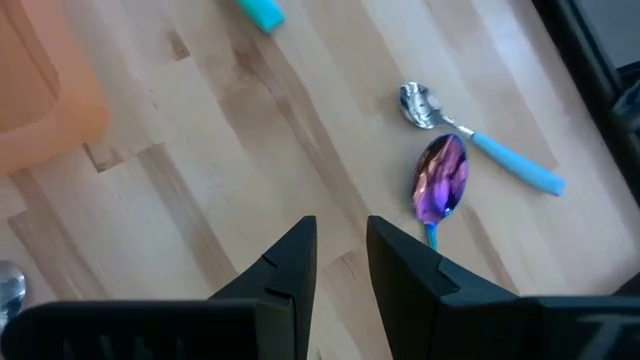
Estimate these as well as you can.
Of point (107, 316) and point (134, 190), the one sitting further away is point (134, 190).
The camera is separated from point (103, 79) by twenty-one centimetres.
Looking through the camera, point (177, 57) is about twenty-two centimetres away.
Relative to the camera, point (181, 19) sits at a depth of twenty-two centimetres.
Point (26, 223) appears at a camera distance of twenty centimetres.
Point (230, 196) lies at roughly twenty-two centimetres from the camera.
